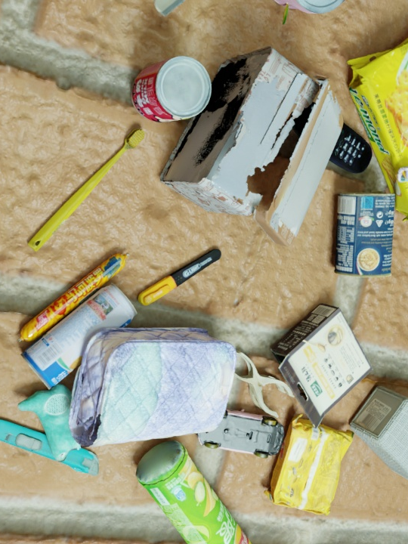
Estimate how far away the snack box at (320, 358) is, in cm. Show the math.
Opposite edges: (292, 393), (355, 337)
True size across the view: about 11.5 cm
Size in pixels = sqrt((355 - 292)^2 + (393 - 337)^2) = 84 px
Focal length: about 690 px
Distance = focal length * true size / size in pixels = 690 * 11.5 / 84 = 94.5 cm
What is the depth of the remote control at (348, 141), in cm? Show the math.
Opposite edges: (301, 114), (368, 166)
True size across the view: about 11.2 cm
Size in pixels = sqrt((368 - 301)^2 + (166 - 114)^2) = 85 px
Distance = focal length * true size / size in pixels = 690 * 11.2 / 85 = 90.9 cm
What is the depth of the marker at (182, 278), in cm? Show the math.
Opposite edges: (139, 301), (221, 252)
True size across the view: about 12.0 cm
Size in pixels = sqrt((221 - 139)^2 + (301 - 252)^2) = 96 px
Distance = focal length * true size / size in pixels = 690 * 12.0 / 96 = 86.2 cm
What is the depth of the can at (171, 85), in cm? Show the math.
Opposite edges: (131, 90), (211, 90)
True size across the view: about 9.0 cm
Size in pixels = 211 - 131 = 80 px
Distance = focal length * true size / size in pixels = 690 * 9.0 / 80 = 77.6 cm
